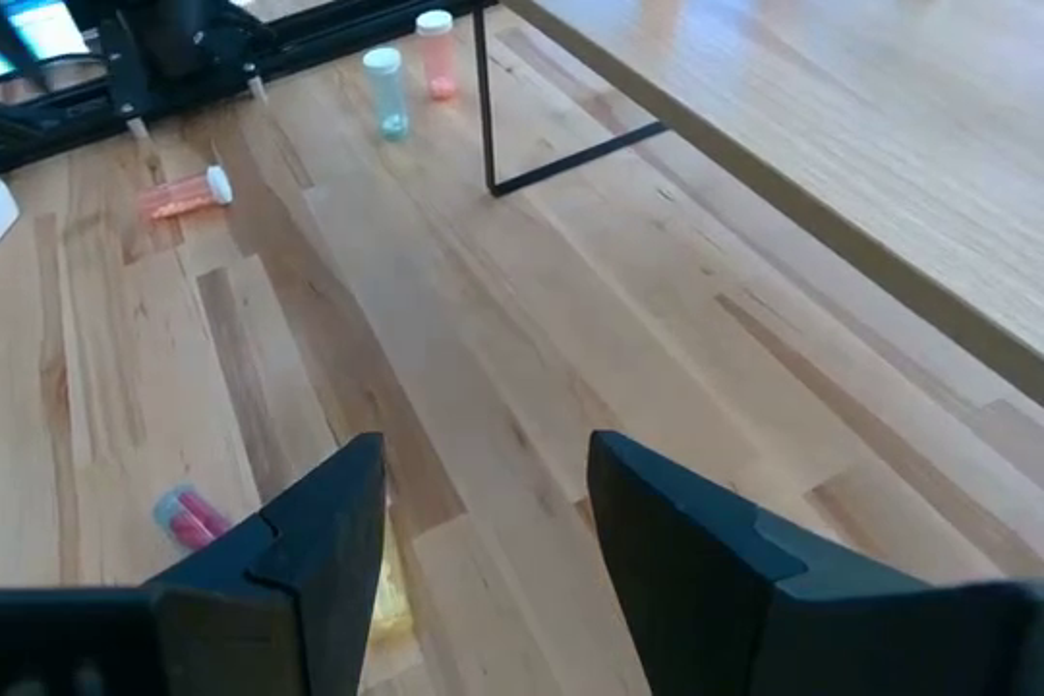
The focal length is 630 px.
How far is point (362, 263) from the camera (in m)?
0.402
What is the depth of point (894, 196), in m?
0.180
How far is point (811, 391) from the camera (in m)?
0.308
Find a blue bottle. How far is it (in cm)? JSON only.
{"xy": [383, 60], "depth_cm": 44.4}
